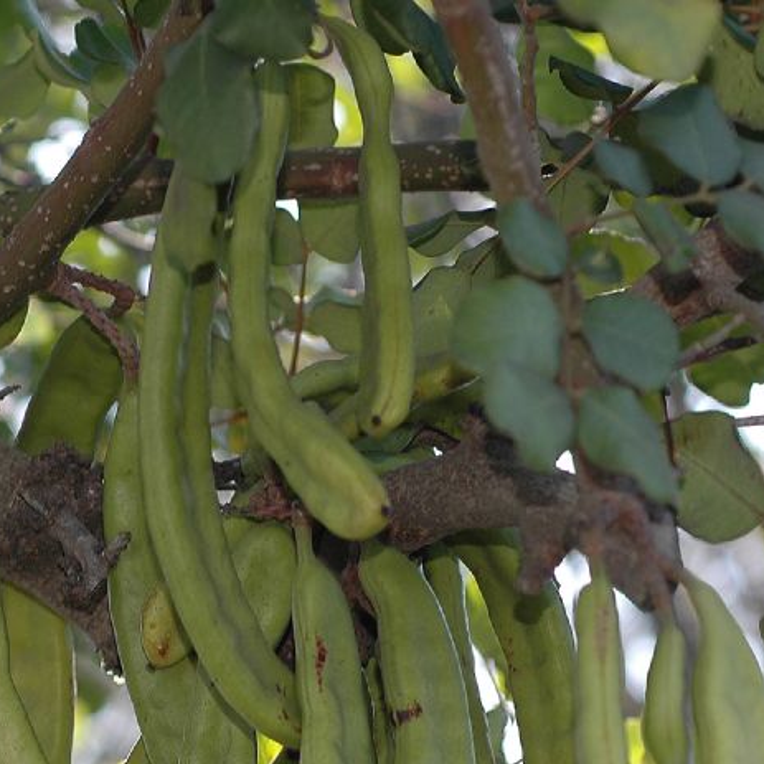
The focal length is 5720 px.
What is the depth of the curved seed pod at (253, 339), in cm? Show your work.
Opposite edges: (265, 68), (381, 531)
Real size ≈ 13.7 cm
Size in the image = √((381 - 265)² + (531 - 68)²) = 477 px
Distance from the camera = focal length × real size / size in the image = 5720 × 13.7 / 477 = 164.3 cm
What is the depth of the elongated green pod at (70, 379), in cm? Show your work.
Opposite edges: (88, 322), (29, 453)
Real size ≈ 4.6 cm
Size in the image = √((88 - 29)² + (453 - 322)²) = 144 px
Distance from the camera = focal length × real size / size in the image = 5720 × 4.6 / 144 = 182.7 cm
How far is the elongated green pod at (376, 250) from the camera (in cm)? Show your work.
Opposite edges: (360, 28), (389, 433)
Real size ≈ 11.7 cm
Size in the image = √((389 - 360)² + (433 - 28)²) = 406 px
Distance from the camera = focal length × real size / size in the image = 5720 × 11.7 / 406 = 164.8 cm
